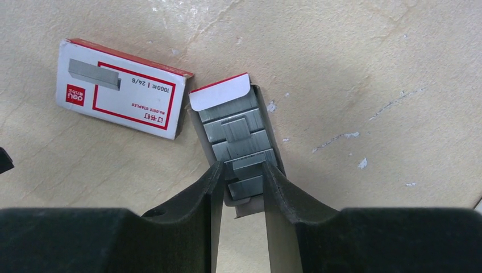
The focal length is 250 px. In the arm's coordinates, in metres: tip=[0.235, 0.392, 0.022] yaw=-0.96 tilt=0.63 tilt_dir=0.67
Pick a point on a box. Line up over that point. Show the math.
Box: at (117, 87)
Where the gripper would land: (243, 164)
Offset right in the picture ≈ -0.068 m
Offset up in the picture ≈ 0.046 m
Picture right, in the arm's axes = (cos(yaw), sin(yaw)) = (cos(-0.96), sin(-0.96)) = (0.574, -0.819)
Picture up, in the arm's axes = (-sin(yaw), cos(yaw)) = (0.819, 0.574)
Move = offset right · picture right + offset up · picture up = -0.068 · (0.574, -0.819) + 0.046 · (0.819, 0.574) = (-0.001, 0.082) m
Goal = tip + move = (0.235, 0.392) + (-0.001, 0.082) = (0.234, 0.474) m
Distance to move = √((-0.001)² + 0.082²) = 0.082 m
Lined up to begin with (within 0.02 m)? 0.082 ≥ 0.02, so no
